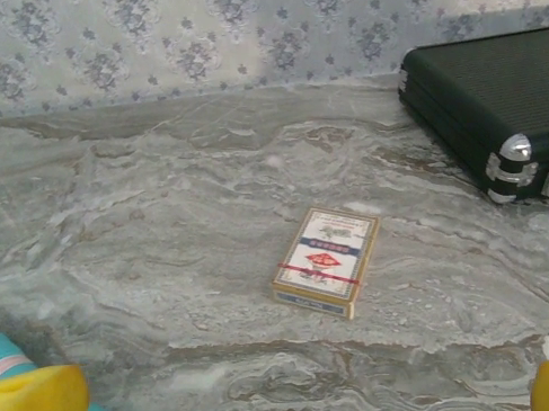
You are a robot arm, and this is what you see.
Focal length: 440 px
Input: What depth would a depth sensor at the camera report for the surface at (253,199)?
A) 27.1 in
B) 15.9 in
Output: B)
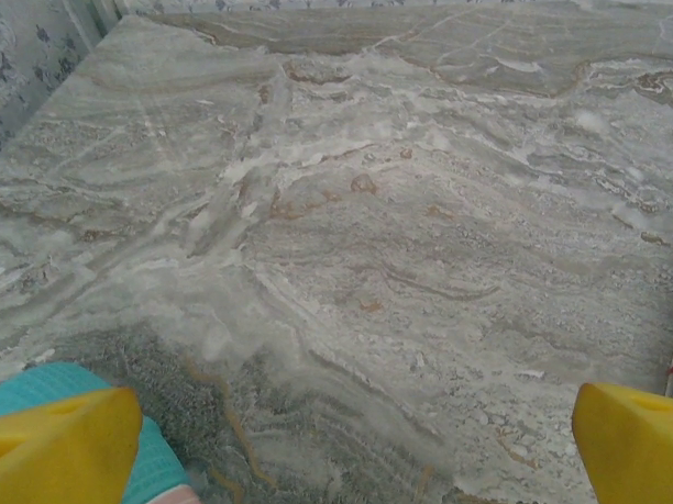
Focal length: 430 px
Input: What depth would a depth sensor at the camera report for the surface at (399,96)?
A) 10.9 in
B) 20.4 in
C) 5.9 in
Output: A)
